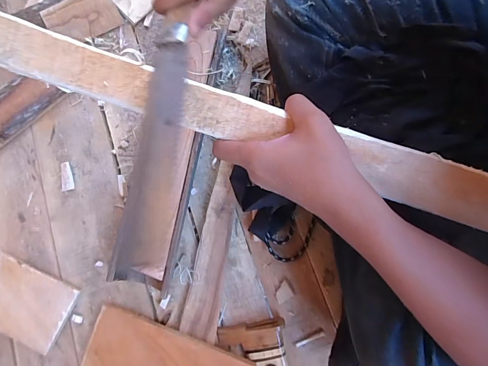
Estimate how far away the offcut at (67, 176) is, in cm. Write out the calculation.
Opposite edges: (66, 161), (68, 191)
Physical size ≈ 5.0 cm
Apparent size = √((68 - 66)² + (191 - 161)²) = 30 px
Focal length ≈ 330 px
Depth = focal length · physical size / apparent size = 330 · 5.0 / 30 = 55.0 cm
